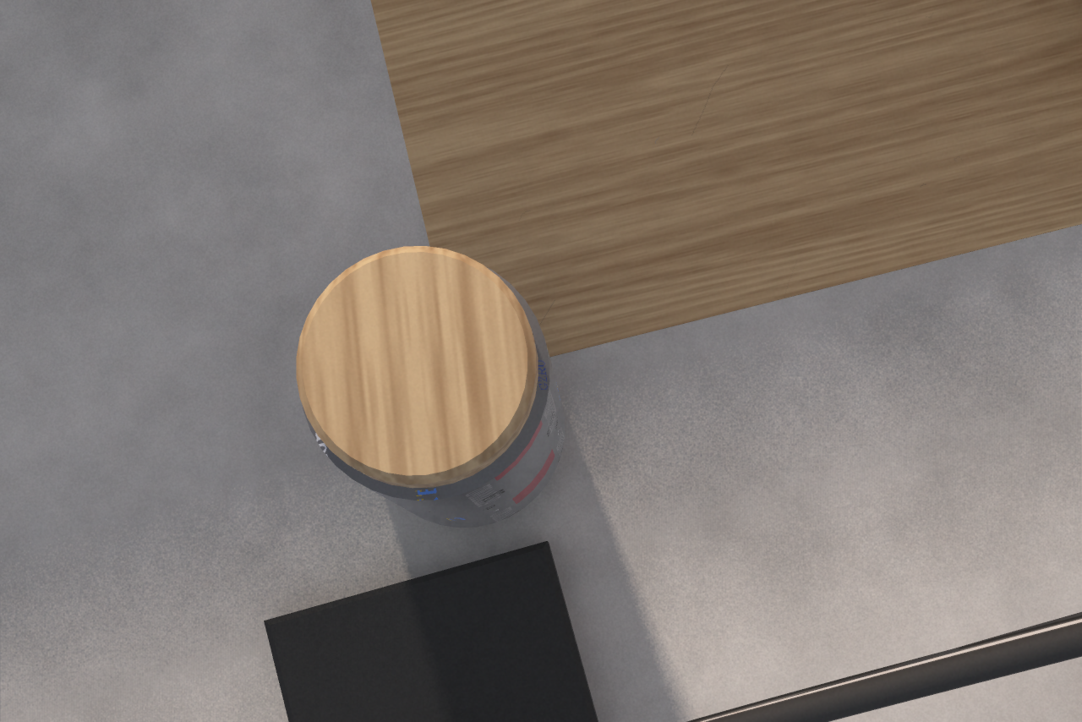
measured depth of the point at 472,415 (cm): 42
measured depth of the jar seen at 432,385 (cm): 43
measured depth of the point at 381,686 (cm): 54
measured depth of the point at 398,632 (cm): 54
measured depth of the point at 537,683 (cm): 54
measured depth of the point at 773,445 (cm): 56
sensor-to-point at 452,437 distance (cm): 42
